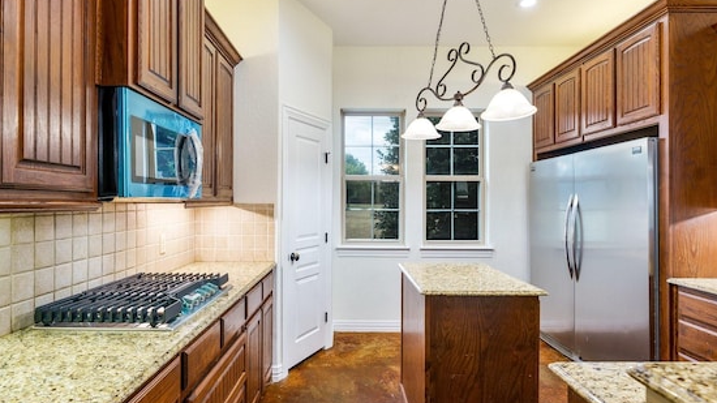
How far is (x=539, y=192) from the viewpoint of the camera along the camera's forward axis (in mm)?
3590

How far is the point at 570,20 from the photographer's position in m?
3.36

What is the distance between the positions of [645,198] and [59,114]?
3043mm

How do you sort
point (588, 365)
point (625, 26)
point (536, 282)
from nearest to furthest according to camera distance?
point (588, 365)
point (625, 26)
point (536, 282)

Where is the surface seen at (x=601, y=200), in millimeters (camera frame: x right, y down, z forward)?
(1812, -11, 2719)

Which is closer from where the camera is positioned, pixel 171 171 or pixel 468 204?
pixel 171 171

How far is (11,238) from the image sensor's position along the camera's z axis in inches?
50.9

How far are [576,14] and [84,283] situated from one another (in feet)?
13.7

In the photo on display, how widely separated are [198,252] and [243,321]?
39.6 inches

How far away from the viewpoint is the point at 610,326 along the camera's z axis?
266 cm

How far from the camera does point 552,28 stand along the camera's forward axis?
138 inches

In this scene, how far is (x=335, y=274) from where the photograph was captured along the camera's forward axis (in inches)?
154

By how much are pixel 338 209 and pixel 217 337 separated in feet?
7.81

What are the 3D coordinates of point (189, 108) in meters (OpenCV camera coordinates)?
(-0.84, -0.46, 1.77)

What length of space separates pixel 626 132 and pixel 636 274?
1.04 m

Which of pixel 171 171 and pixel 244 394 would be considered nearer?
pixel 171 171

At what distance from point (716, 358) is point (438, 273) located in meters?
1.50

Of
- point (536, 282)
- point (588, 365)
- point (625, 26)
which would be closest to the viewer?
point (588, 365)

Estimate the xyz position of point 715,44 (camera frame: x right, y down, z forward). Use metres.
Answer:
(2.22, -0.98, 2.26)

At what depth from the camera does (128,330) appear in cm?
132

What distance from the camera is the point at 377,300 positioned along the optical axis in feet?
12.8

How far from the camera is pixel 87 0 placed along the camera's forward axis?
1.14 m

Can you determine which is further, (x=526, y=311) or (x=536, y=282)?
(x=536, y=282)
